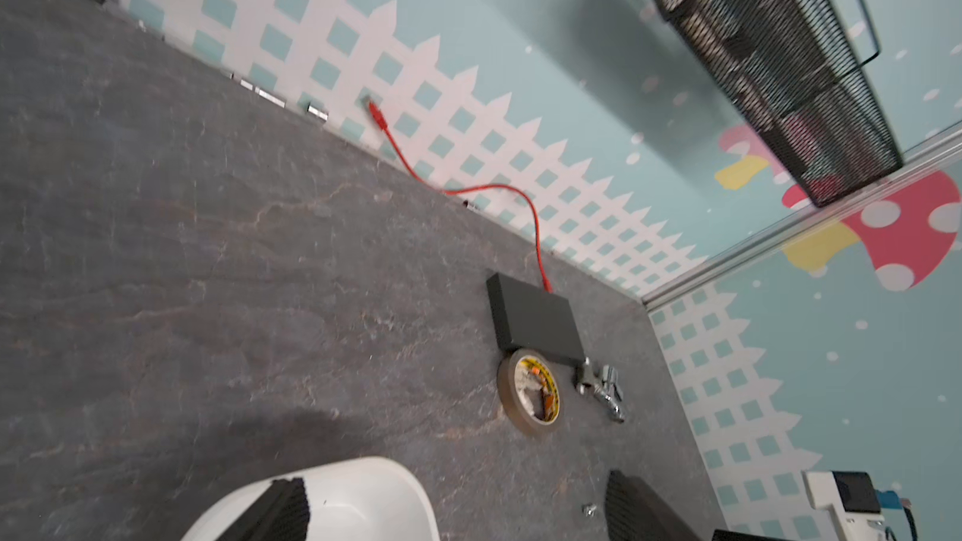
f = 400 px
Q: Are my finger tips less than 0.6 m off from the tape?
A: yes
